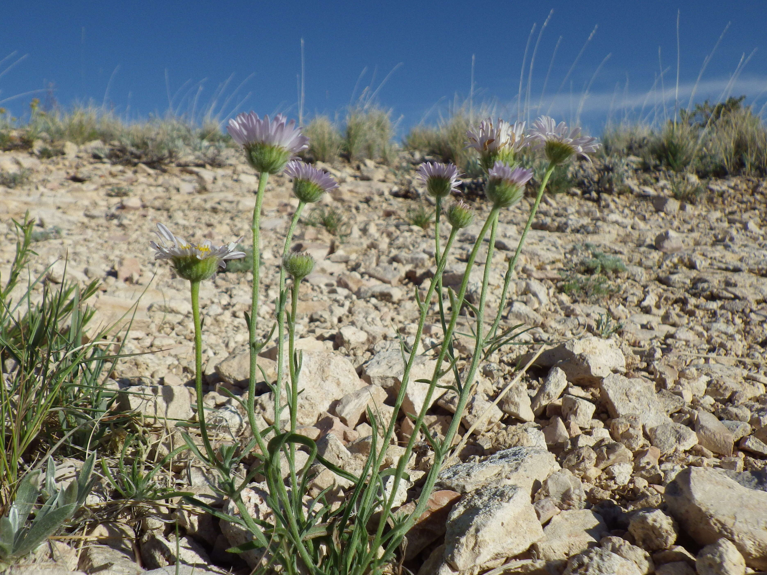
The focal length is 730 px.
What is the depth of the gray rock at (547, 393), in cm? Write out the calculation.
Edge pixels: (563, 370), (535, 415)
True span ≈ 3.0 cm
Span in the image = √((563 - 535)² + (415 - 370)²) = 53 px
Distance = focal length · true span / span in the image = 730 · 3.0 / 53 = 41.3 cm
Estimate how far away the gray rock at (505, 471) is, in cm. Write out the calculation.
Edge pixels: (442, 470), (557, 470)
True span ≈ 5.3 cm
Span in the image = 557 - 442 = 115 px
Distance = focal length · true span / span in the image = 730 · 5.3 / 115 = 33.6 cm
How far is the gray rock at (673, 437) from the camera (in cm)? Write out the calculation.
Edge pixels: (649, 438), (697, 438)
True span ≈ 2.5 cm
Span in the image = 697 - 649 = 48 px
Distance = focal length · true span / span in the image = 730 · 2.5 / 48 = 38.0 cm
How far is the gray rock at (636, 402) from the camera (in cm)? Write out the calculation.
Edge pixels: (615, 373), (647, 431)
True span ≈ 3.7 cm
Span in the image = √((647 - 615)² + (431 - 373)²) = 66 px
Distance = focal length · true span / span in the image = 730 · 3.7 / 66 = 40.9 cm
